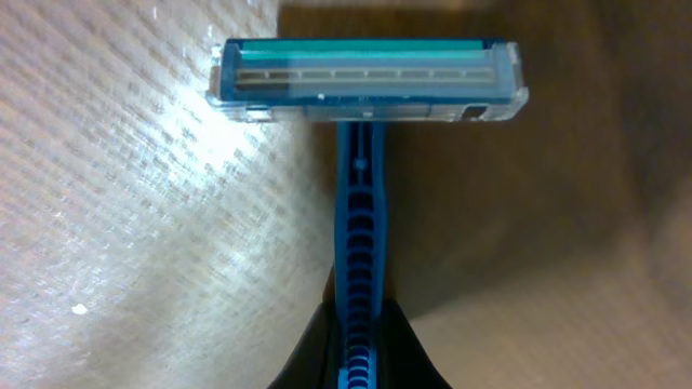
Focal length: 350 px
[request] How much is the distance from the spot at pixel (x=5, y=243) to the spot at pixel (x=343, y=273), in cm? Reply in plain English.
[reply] The distance from the spot at pixel (x=5, y=243) to the spot at pixel (x=343, y=273) is 8.8 cm.
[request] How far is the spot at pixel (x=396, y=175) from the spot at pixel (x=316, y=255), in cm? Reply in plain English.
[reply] The 3D distance between the spot at pixel (x=396, y=175) and the spot at pixel (x=316, y=255) comes to 2.9 cm.
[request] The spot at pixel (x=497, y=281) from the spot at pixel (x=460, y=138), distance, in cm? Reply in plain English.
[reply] Straight-line distance, the spot at pixel (x=497, y=281) to the spot at pixel (x=460, y=138): 4.1 cm.
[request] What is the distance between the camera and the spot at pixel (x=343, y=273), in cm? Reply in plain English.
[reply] From where the picture was taken, the spot at pixel (x=343, y=273) is about 7.4 cm away.
